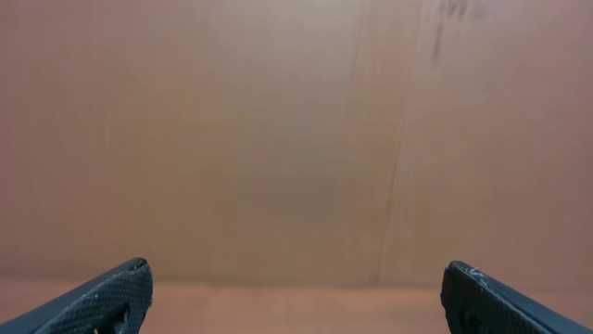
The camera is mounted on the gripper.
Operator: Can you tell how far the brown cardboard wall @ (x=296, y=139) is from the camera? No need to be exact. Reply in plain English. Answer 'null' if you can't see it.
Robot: The camera is 0.61 meters from the brown cardboard wall @ (x=296, y=139).
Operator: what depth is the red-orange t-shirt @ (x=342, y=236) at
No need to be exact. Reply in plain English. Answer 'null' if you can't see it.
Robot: null
